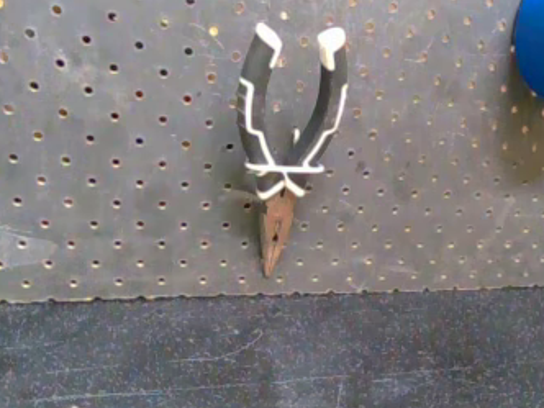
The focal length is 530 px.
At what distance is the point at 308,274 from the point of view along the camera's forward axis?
37.1 centimetres

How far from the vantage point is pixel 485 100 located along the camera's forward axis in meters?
0.350

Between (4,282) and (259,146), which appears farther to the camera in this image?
(4,282)

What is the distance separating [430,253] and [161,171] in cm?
19.9

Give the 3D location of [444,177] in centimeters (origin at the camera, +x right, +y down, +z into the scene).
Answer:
(12.2, -1.8, 36.5)

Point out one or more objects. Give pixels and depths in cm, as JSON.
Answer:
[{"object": "pliers", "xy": [277, 226], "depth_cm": 33.8}]

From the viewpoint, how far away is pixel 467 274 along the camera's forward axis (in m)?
0.398

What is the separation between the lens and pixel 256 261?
360 millimetres

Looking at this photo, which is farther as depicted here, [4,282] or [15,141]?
[4,282]

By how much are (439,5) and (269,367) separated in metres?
0.242

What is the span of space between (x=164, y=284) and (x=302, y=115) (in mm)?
140

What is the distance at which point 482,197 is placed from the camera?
376mm

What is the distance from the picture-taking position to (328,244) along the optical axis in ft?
1.200

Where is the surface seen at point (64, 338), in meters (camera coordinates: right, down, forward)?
(-0.118, 0.078, 0.315)

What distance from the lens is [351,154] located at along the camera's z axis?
1.134 ft

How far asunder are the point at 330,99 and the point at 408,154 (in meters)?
0.090

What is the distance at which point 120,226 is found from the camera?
1.096 ft

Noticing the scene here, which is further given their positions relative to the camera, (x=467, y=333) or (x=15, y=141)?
(x=467, y=333)
